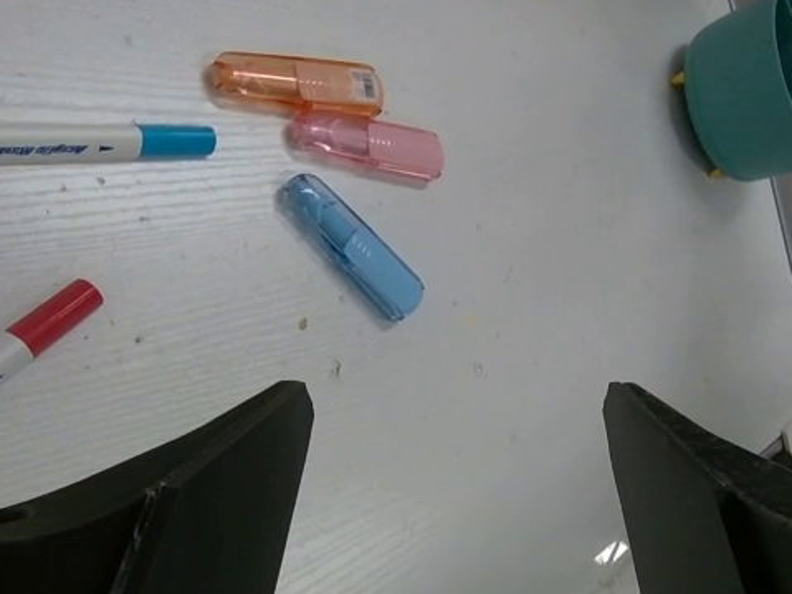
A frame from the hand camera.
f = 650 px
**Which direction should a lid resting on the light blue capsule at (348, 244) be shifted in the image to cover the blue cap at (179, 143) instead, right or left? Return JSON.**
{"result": "left"}

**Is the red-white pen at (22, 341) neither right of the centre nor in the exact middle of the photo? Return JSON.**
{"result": "yes"}

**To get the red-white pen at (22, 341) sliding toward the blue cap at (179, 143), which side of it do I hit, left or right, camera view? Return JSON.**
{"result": "left"}

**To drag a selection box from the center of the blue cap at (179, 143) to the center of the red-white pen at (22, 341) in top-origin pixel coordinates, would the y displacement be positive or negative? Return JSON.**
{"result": "positive"}

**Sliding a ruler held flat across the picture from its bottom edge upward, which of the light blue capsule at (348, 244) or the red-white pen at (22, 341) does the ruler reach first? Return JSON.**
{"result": "the red-white pen"}

